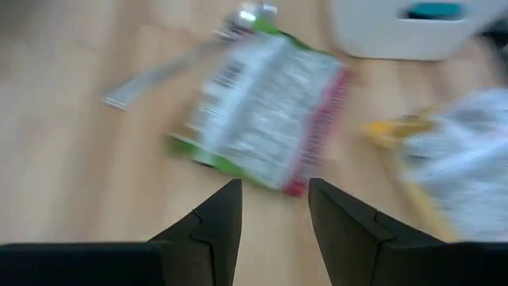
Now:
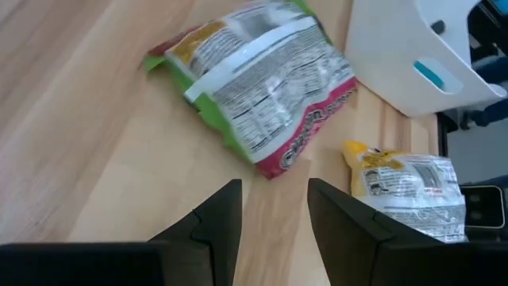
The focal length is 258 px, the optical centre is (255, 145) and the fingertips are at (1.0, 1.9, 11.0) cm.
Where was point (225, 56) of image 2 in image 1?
[213, 118]
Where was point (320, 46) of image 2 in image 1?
[292, 59]
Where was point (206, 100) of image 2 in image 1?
[216, 157]
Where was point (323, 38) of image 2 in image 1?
[294, 49]
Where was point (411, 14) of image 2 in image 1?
out of view
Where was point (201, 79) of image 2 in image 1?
[204, 144]
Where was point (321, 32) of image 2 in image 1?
[290, 45]
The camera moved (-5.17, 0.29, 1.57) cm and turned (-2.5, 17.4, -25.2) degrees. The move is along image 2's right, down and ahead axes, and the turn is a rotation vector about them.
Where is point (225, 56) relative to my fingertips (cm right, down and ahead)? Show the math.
Same point in image 1: (213, 118)
Lens distortion: small
Corrected for the turn = (213, 118) rotated by (2.5, -17.4, 25.2) degrees = (148, 69)
Shift in x = 148 - 225 = -77 px
Pixels from centre = 148 - 255 = -107 px
Depth = (focal length * move right - pixels from centre * move ahead) / shift = (258 * (-5.17) - (-107) * 1.57) / (-77) = (-1333.86 - (-167.99)) / (-77) = -1165.87 / (-77) = 15.1 cm
Right of the camera = (x - centre x) * depth / focal length = (225 - 255) * 15.1 / 258 = -1.8 cm
Down from the camera = (y - centre y) * depth / focal length = (56 - 145) * 15.1 / 258 = -5.2 cm
From the fingertips = (right, down, depth) - fingertips = (-1.8, -5.2, 15.1) - (1.0, 1.9, 11.0) = (-2.8, -7.1, 4.1) cm
Between the fingers? no
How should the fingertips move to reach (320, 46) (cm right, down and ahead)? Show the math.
Same point in image 1: (292, 59)
Lens distortion: small
Corrected for the turn = (292, 59) rotated by (2.5, -17.4, 25.2) degrees = (251, 55)
Shift in x = 251 - 320 = -69 px
Pixels from centre = 251 - 255 = -4 px
Depth = (focal length * move right - pixels from centre * move ahead) / shift = (258 * (-5.17) - (-4) * 1.57) / (-69) = (-1333.86 - (-6.28)) / (-69) = -1327.58 / (-69) = 19.2 cm
Right of the camera = (x - centre x) * depth / focal length = (320 - 255) * 19.2 / 258 = 4.8 cm
Down from the camera = (y - centre y) * depth / focal length = (46 - 145) * 19.2 / 258 = -7.4 cm
From the fingertips = (right, down, depth) - fingertips = (4.8, -7.4, 19.2) - (1.0, 1.9, 11.0) = (3.8, -9.3, 8.2) cm
Between the fingers? no
